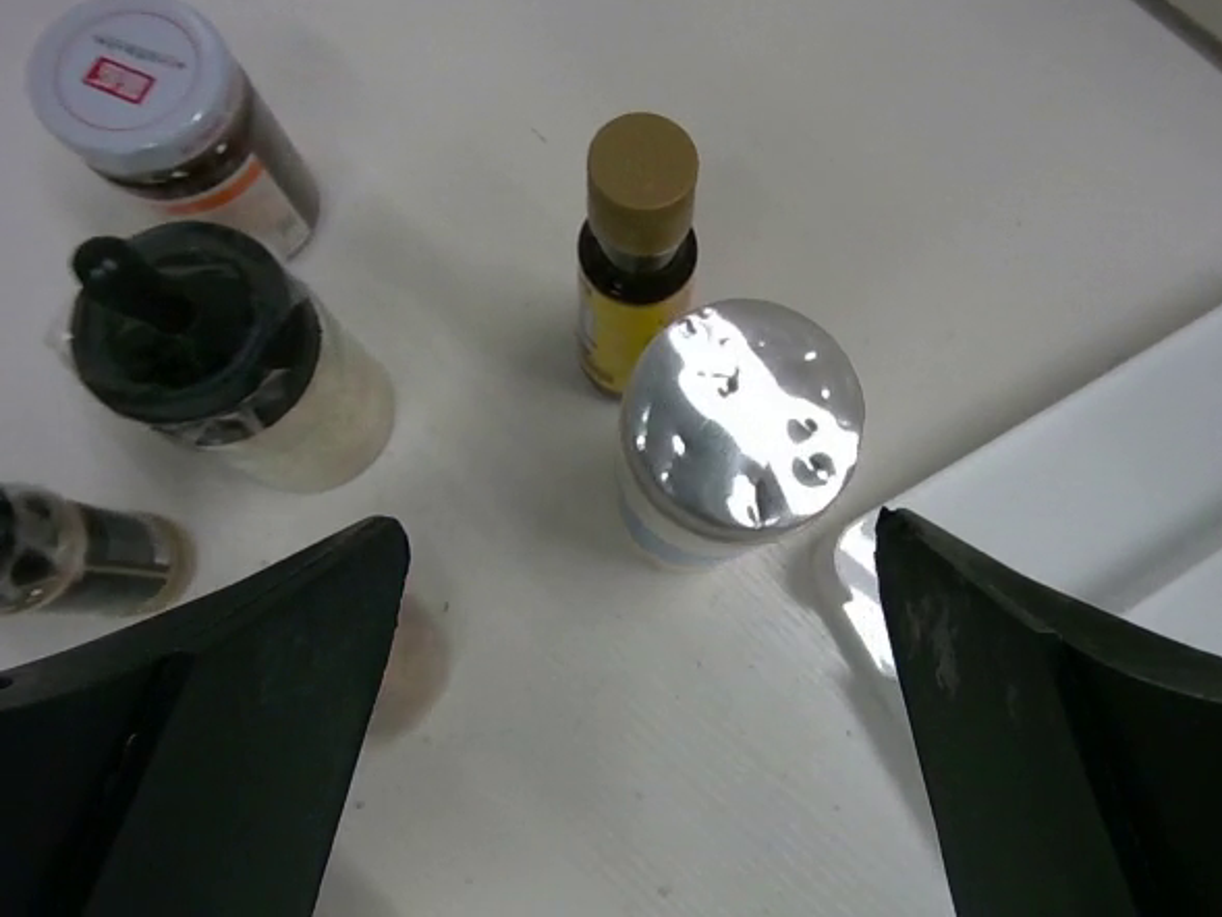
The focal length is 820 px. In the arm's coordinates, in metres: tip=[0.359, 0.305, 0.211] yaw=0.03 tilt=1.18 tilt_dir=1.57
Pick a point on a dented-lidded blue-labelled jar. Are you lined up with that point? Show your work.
Dented-lidded blue-labelled jar: pixel (743, 409)
Spot straight below the gripper: (619, 612)
Error right in the picture ≈ 0.026 m
Error up in the picture ≈ 0.033 m
Picture right, in the arm's axes = (cos(yaw), sin(yaw)) = (cos(0.03), sin(0.03)) = (1.000, 0.030)
Picture up, in the arm's axes = (-sin(yaw), cos(yaw)) = (-0.030, 1.000)
Move = error right * picture right + error up * picture up = 0.026 * (1.000, 0.030) + 0.033 * (-0.030, 1.000) = (0.025, 0.034) m
Target = tip + move = (0.359, 0.305) + (0.025, 0.034) = (0.384, 0.339) m
Distance to move = sqrt(0.025^2 + 0.034^2) = 0.042 m
Lined up (within 0.02 m)? 0.042 >= 0.02, so no
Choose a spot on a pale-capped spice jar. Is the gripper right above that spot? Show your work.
Pale-capped spice jar: pixel (135, 81)
Spot straight below the gripper: (619, 612)
Error right in the picture ≈ -0.156 m
Error up in the picture ≈ 0.157 m
Picture right, in the arm's axes = (cos(yaw), sin(yaw)) = (cos(0.03), sin(0.03)) = (1.000, 0.030)
Picture up, in the arm's axes = (-sin(yaw), cos(yaw)) = (-0.030, 1.000)
Move = error right * picture right + error up * picture up = -0.156 * (1.000, 0.030) + 0.157 * (-0.030, 1.000) = (-0.161, 0.152) m
Target = tip + move = (0.359, 0.305) + (-0.161, 0.152) = (0.198, 0.457) m
Distance to move = sqrt((-0.161)^2 + 0.152^2) = 0.221 m
Lined up (within 0.02 m)? 0.221 >= 0.02, so no
